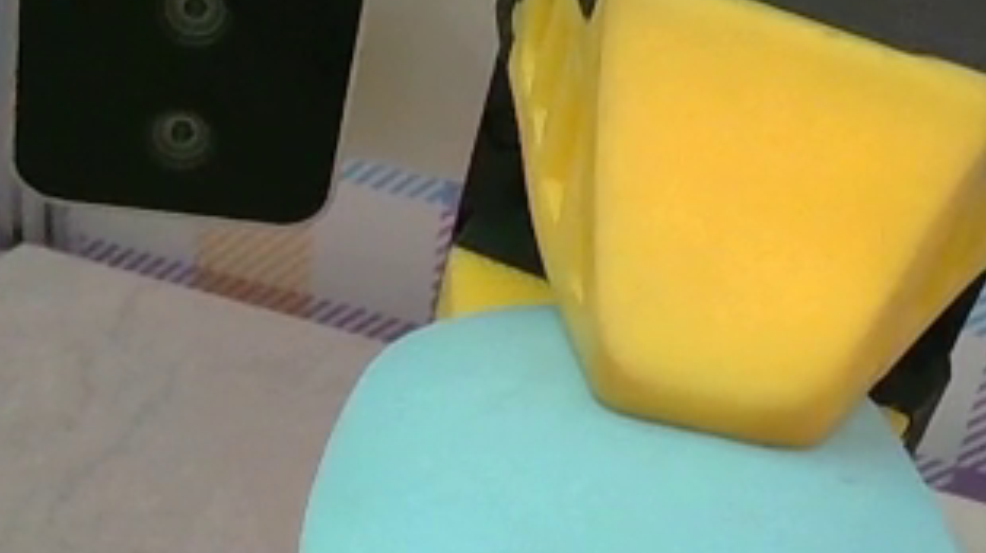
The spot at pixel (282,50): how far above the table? 342 millimetres.
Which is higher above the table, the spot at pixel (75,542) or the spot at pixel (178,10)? The spot at pixel (178,10).
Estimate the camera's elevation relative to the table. 389 millimetres.
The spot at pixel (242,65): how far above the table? 339 millimetres.
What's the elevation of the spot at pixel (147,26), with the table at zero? 344 millimetres.
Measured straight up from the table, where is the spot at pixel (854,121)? 363 millimetres.
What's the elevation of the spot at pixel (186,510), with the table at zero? 0 millimetres.
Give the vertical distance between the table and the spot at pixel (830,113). 363 millimetres.
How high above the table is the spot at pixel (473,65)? 337 millimetres.
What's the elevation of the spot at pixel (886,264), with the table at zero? 355 millimetres.
